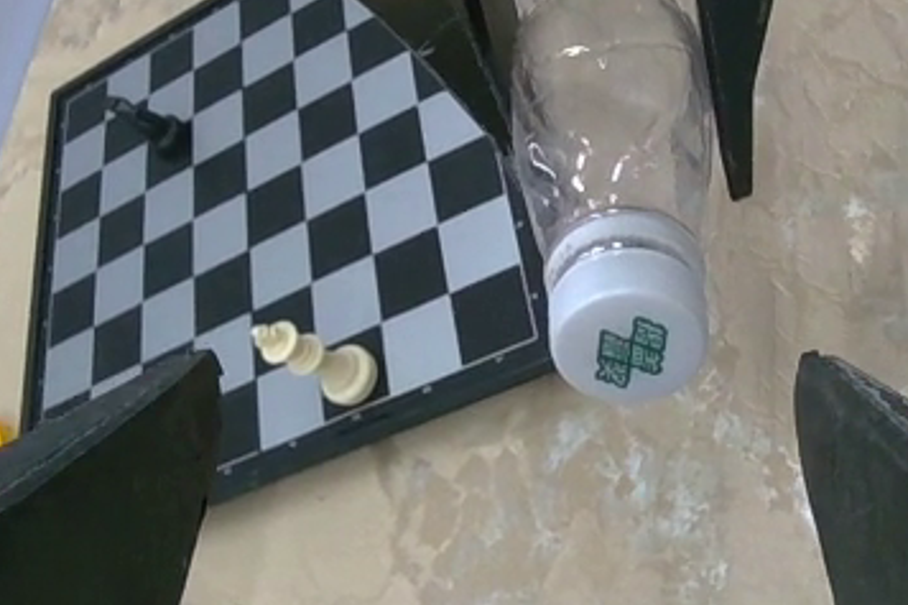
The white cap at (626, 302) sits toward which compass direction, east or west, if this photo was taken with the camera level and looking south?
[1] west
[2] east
[1] west

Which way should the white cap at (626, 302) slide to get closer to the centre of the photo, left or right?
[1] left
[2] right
[1] left

